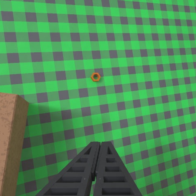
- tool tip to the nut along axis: 0.114 m
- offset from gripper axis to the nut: 0.017 m to the left and 0.019 m up
